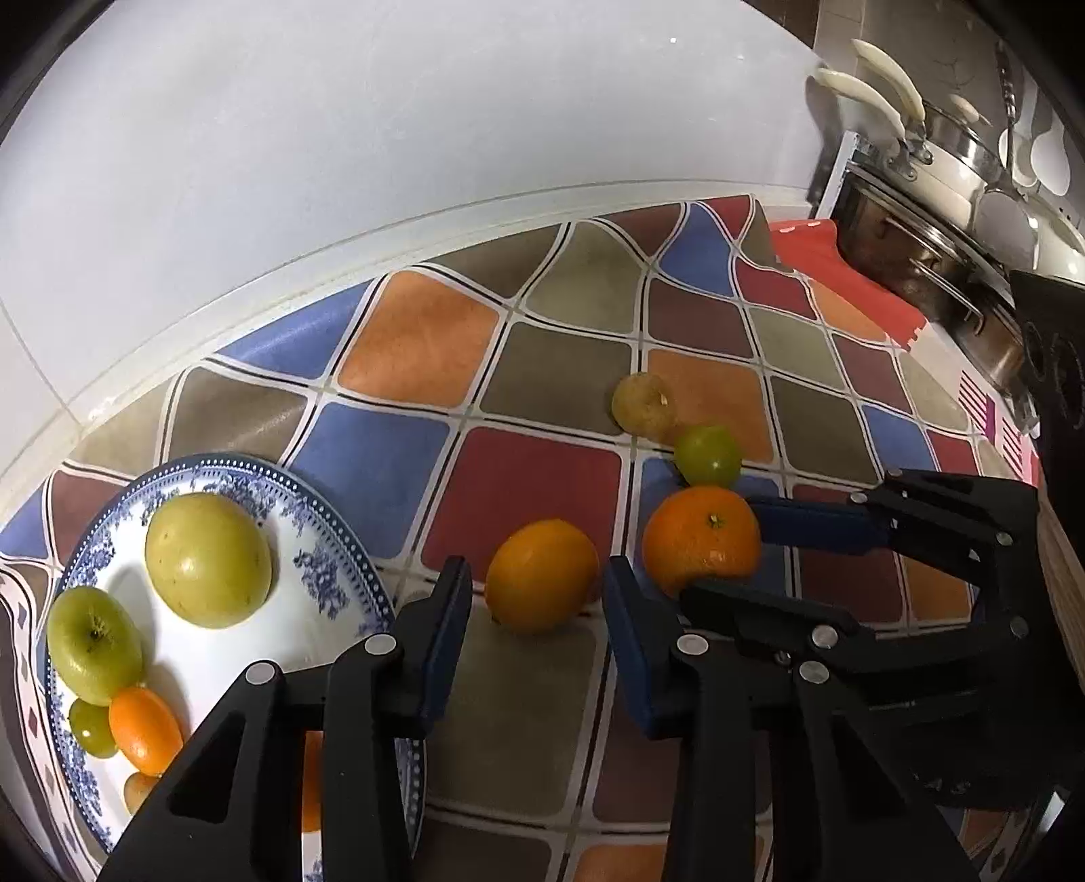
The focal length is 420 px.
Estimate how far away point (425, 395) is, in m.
0.19
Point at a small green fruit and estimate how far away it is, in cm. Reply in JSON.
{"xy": [708, 456], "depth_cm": 15.3}
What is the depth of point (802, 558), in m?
0.15
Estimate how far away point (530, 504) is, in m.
0.16
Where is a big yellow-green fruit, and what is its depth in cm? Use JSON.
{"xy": [207, 560], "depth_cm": 9.9}
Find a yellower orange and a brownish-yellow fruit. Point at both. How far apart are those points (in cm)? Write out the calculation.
Yellower orange: at (542, 573), depth: about 11.9 cm
Brownish-yellow fruit: at (644, 404), depth: about 16.7 cm
Gap in the image plane: about 7.1 cm
Depth gap = 16.7 - 11.9 = 4.8 cm
Distance = sqrt(gap in the image plane^2 + depth gap^2) = sqrt(7.1^2 + 4.8^2) = 8.6 cm
